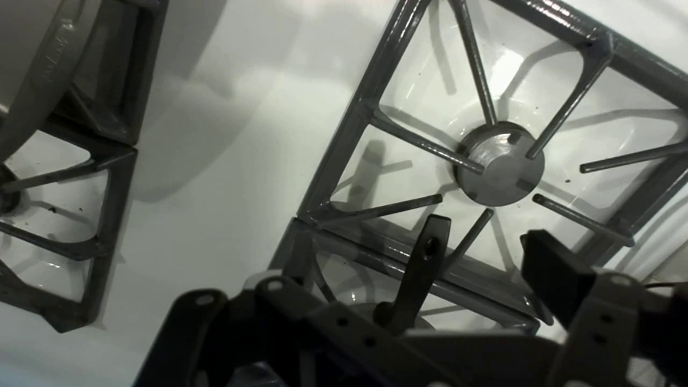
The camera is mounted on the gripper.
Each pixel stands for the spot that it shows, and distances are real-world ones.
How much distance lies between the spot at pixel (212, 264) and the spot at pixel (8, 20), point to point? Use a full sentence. The spot at pixel (212, 264) and the spot at pixel (8, 20) are 0.236m apart.
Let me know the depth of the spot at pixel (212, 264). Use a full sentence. The range from the camera to the spot at pixel (212, 264) is 0.380m.
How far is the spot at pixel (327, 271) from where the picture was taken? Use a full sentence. From the lens, the spot at pixel (327, 271) is about 0.400m away.
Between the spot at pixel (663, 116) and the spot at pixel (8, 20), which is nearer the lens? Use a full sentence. In the depth comparison of the spot at pixel (8, 20) and the spot at pixel (663, 116), the closer one is the spot at pixel (8, 20).
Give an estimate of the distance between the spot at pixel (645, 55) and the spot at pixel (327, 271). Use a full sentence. The spot at pixel (645, 55) and the spot at pixel (327, 271) are 0.311m apart.
